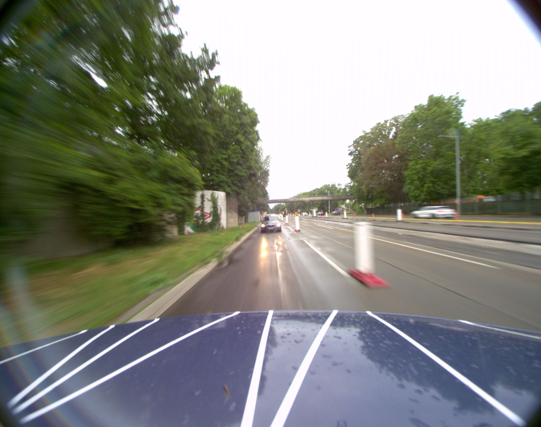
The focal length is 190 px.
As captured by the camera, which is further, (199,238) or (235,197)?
(235,197)

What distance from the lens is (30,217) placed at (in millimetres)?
3330

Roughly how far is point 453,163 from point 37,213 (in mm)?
41234

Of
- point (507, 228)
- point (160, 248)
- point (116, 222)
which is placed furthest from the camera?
point (507, 228)

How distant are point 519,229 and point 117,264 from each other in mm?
19974

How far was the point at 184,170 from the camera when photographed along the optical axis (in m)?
8.26

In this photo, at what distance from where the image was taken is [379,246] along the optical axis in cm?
820

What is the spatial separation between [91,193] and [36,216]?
3827 mm

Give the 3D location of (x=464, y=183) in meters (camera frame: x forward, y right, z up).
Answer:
(29.03, 29.53, 4.86)

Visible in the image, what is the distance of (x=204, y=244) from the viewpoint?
1008 cm

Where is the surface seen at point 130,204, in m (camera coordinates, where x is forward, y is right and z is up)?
(6.63, -4.93, 0.40)

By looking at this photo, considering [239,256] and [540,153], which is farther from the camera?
[540,153]

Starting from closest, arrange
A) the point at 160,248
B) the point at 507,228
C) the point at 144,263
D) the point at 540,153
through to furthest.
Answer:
the point at 144,263, the point at 160,248, the point at 507,228, the point at 540,153

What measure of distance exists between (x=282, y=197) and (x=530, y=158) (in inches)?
1669

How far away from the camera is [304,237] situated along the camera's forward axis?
39.6 feet

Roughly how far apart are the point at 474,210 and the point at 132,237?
3749 centimetres

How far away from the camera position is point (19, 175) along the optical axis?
2.19 meters

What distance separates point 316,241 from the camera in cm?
1035

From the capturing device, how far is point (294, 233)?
14497 mm

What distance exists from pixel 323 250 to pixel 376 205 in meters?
48.6

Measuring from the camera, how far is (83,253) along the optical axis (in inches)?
282

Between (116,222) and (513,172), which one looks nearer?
(116,222)

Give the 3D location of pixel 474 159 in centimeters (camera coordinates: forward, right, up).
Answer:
(2829, 3017, 829)
